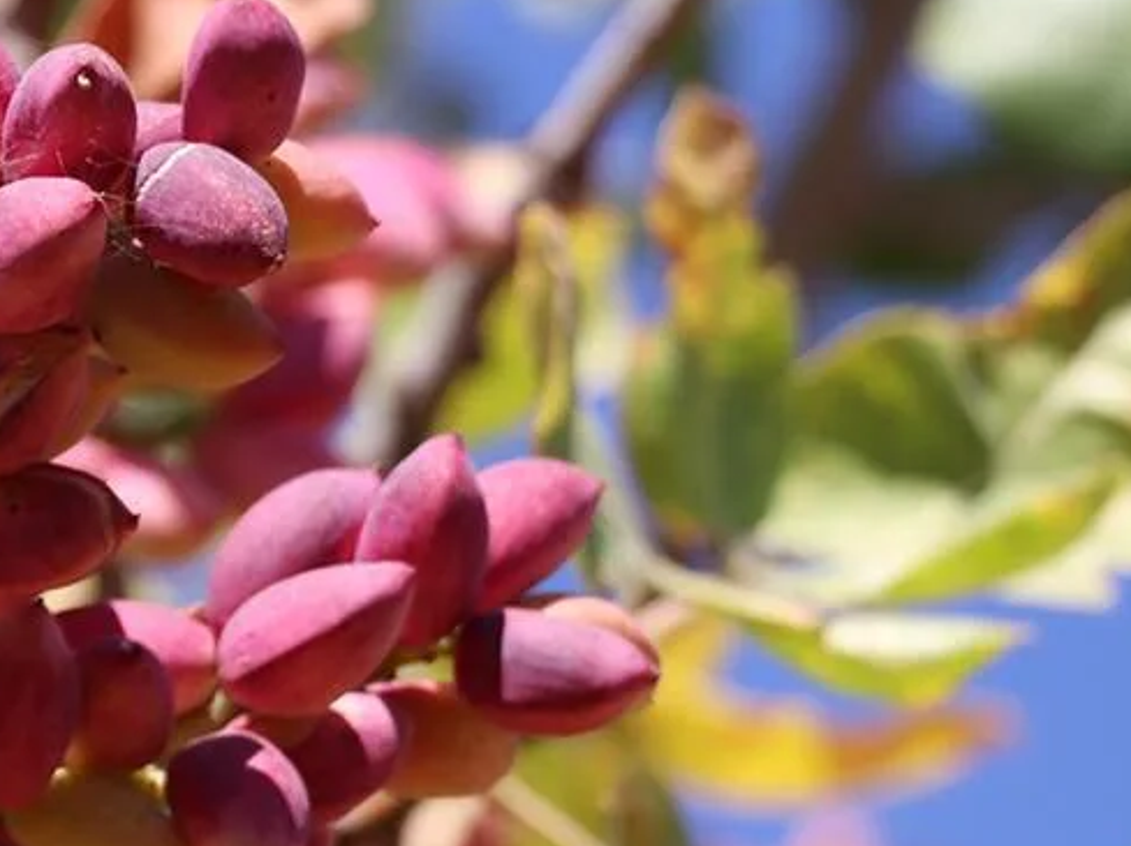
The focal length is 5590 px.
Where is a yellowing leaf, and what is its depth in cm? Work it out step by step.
Location: (796, 736)
Endpoints: (639, 717), (1007, 738)
Apparent size = √((1007 - 639)² + (738 - 717)²) = 369 px
True size ≈ 4.5 cm
Depth = focal length · true size / apparent size = 5590 · 4.5 / 369 = 68.2 cm
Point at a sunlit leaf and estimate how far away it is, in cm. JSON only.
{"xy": [1011, 424], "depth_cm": 60.9}
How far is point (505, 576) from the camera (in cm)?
48.9
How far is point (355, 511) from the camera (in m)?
0.484
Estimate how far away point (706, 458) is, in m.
0.607
